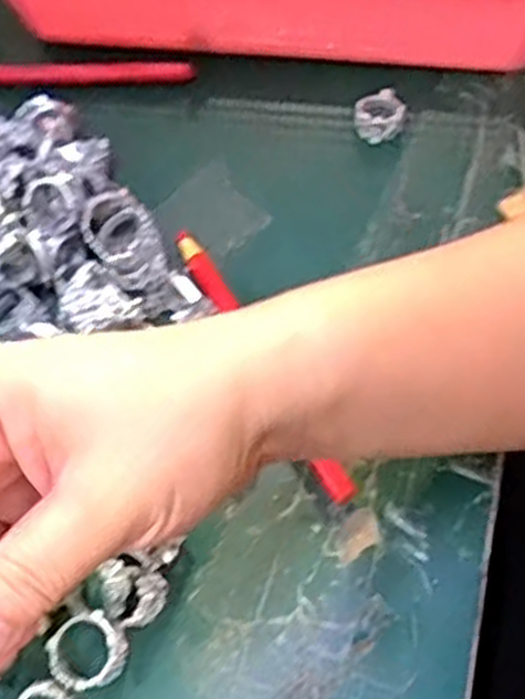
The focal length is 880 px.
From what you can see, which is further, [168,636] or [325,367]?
[168,636]

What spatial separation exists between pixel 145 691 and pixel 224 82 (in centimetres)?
28.2

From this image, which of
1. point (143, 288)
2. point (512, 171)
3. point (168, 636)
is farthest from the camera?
point (512, 171)

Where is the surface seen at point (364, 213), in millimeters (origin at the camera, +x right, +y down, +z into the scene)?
(45, -60, 399)

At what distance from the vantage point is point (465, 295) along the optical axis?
26.5 cm

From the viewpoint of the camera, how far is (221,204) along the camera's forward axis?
0.403 meters

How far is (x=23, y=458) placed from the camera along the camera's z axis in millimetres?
223

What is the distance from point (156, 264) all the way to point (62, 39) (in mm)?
146

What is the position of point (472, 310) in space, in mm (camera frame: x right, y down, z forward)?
(62, -11, 264)

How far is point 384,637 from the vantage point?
0.305 metres

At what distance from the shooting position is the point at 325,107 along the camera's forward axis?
1.400 ft

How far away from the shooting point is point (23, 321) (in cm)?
36.2

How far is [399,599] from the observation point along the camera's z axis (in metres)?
0.312

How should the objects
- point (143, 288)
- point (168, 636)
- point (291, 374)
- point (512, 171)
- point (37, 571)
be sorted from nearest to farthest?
point (37, 571) → point (291, 374) → point (168, 636) → point (143, 288) → point (512, 171)

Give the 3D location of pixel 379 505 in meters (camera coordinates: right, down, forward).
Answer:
(0.045, 0.059, 0.330)

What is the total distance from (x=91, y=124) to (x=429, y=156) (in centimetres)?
15.8

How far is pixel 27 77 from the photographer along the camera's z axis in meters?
0.445

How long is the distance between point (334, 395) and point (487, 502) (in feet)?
0.372

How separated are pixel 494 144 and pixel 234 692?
26.8 centimetres

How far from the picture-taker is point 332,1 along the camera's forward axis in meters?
0.414

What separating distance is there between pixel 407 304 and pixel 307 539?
0.109m

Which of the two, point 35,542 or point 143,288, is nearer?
point 35,542

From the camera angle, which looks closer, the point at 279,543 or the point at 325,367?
the point at 325,367
